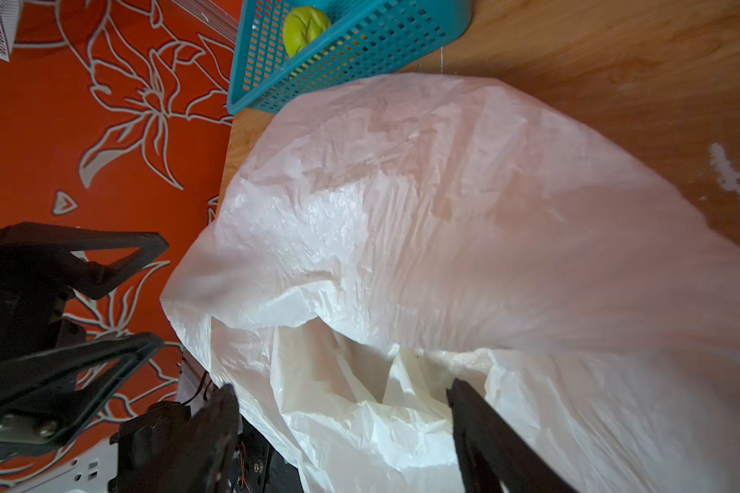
> Direction in the image for moving the plastic bag at (430, 217) to the yellow-green fruit at (306, 23)? Answer up or down.
Up
> Suppose the plastic bag at (430, 217) doesn't move. Would the yellow-green fruit at (306, 23) have to travel farther from the camera or closer to the camera to reach it?
Closer
> If the robot picked up the yellow-green fruit at (306, 23), would it need to carry it left or right to reach the plastic bag at (430, 217)?
Right
